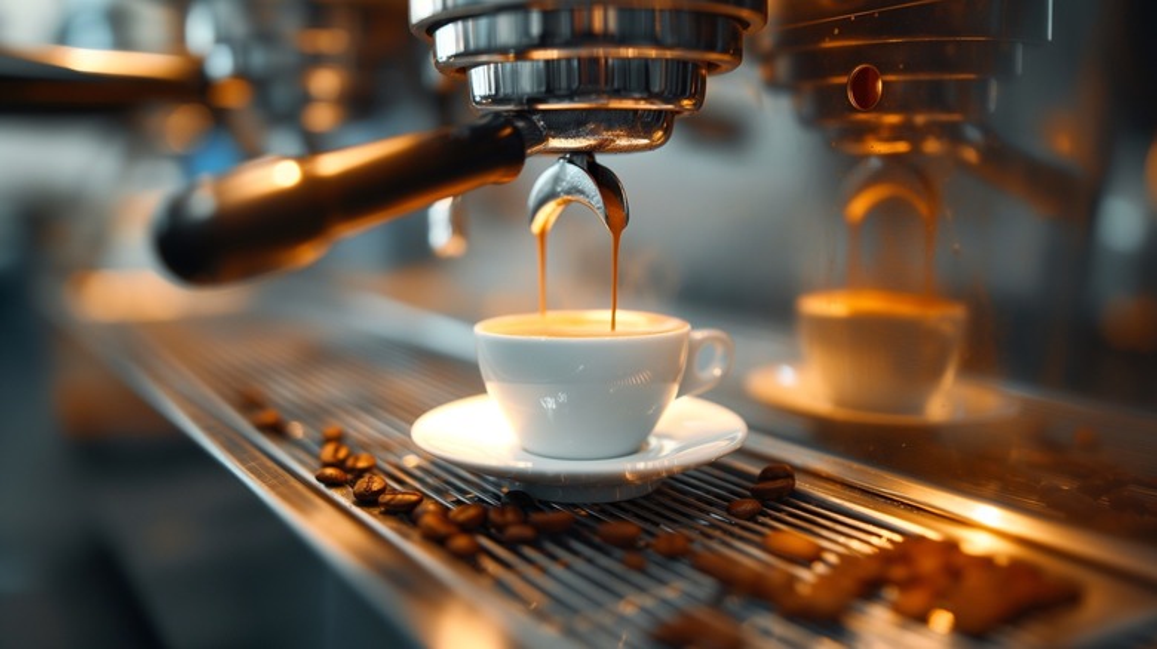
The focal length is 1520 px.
Query: How long is the cup rim near (591,338), measured along its longest visible side? Reply in plain English.
Result: Roughly 7.8 cm.
Query: Need to know how long the white saucer near (579,477) is before moving on. Reply in plain English.
Result: 11.4 cm or so.
Query: Distance between the black portafilter handle near (325,197) and the cup rim near (591,338) please
Reply in plain English.
Result: Just about 12.2 cm.
Query: Which is of larger size, the white espresso cup near (594,375) or the black portafilter handle near (325,197)? Reply in plain English.
Result: Probably the black portafilter handle.
Query: Could you estimate how far the white saucer near (579,477) is from the camera? Reply in plain English.
Result: Looks like 51.7 cm.
Query: Tell me which of the black portafilter handle near (325,197) and the white espresso cup near (594,375) sits nearer to the lens. Reply in plain English.
Result: the black portafilter handle
